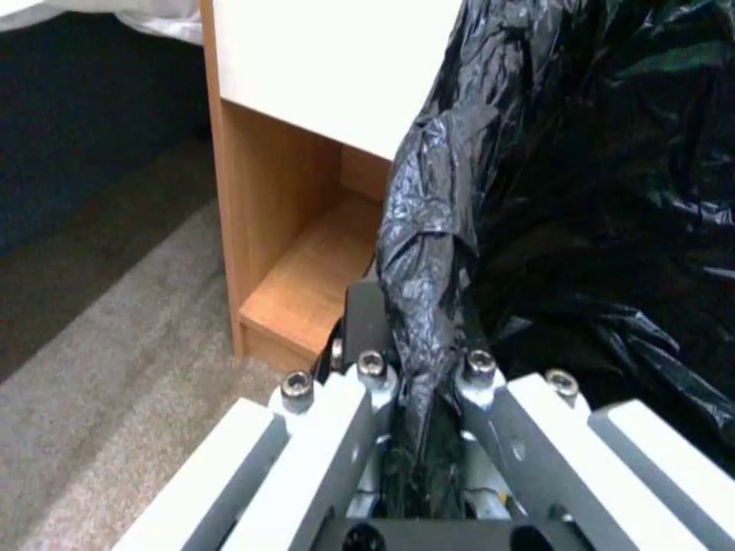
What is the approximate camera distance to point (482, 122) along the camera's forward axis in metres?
0.11

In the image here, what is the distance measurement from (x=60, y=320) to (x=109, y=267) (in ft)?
0.32

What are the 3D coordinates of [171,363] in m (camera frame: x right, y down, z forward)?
(-0.270, 0.090, 0.515)

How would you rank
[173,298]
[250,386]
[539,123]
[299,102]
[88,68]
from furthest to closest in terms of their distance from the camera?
[173,298]
[250,386]
[88,68]
[299,102]
[539,123]

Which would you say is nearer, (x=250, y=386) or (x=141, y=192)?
(x=250, y=386)

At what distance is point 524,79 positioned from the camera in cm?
12.0

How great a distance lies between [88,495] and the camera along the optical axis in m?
0.40

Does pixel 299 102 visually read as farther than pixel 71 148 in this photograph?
No

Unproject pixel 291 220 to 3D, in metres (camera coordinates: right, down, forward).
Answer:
(-0.111, -0.062, 0.555)

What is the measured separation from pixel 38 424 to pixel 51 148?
0.26 metres

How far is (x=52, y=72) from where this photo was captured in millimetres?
324

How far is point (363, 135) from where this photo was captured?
274 millimetres

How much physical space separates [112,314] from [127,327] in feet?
0.11

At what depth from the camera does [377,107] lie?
26.1 centimetres

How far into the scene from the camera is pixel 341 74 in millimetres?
260

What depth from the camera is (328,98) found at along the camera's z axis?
0.27 metres

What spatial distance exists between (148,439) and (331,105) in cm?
38.0

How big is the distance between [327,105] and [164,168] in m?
0.68

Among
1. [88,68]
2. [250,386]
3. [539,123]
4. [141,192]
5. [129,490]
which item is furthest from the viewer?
[141,192]

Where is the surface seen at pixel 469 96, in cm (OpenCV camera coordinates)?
(3.2, -4.2, 11.6)

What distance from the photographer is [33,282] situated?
0.57 metres

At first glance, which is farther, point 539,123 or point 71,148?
point 71,148
